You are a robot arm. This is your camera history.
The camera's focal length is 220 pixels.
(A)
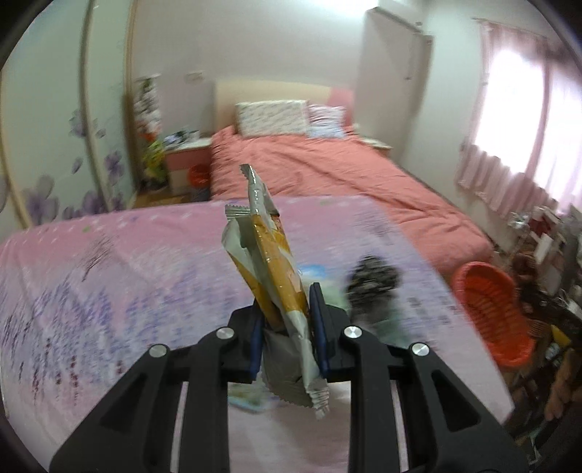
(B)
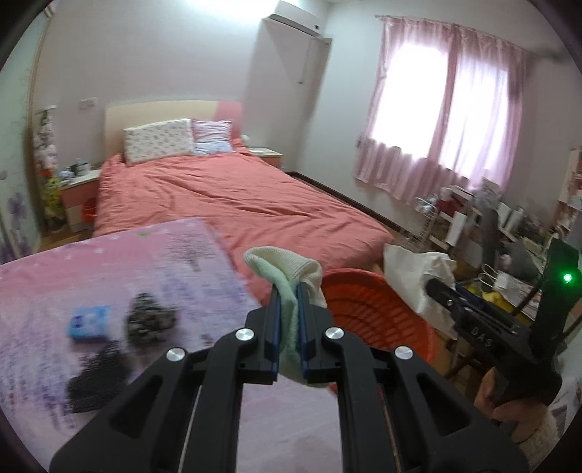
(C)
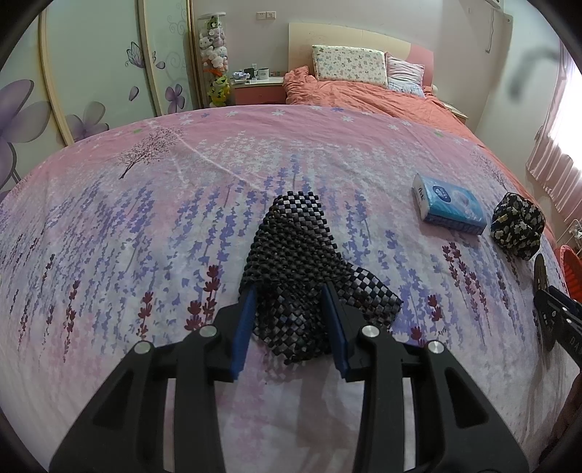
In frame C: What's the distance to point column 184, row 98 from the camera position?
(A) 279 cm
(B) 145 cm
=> (B)
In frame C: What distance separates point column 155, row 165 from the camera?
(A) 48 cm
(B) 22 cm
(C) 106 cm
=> (B)
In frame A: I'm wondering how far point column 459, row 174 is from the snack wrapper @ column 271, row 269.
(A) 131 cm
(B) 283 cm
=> (B)
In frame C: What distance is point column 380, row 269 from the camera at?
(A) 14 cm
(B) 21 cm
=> (A)
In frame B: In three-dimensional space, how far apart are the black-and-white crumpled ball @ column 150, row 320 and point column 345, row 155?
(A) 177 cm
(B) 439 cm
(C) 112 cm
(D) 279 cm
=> (D)
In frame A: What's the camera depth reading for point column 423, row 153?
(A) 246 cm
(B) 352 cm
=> (A)
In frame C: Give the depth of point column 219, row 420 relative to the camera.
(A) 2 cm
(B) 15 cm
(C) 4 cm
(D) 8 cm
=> (D)
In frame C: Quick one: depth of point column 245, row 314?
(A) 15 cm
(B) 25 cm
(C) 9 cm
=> (C)
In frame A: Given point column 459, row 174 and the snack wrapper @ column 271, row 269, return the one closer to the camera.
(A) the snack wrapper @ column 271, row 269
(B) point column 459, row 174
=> (A)
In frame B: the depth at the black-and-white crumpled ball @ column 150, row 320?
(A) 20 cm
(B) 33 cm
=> (A)
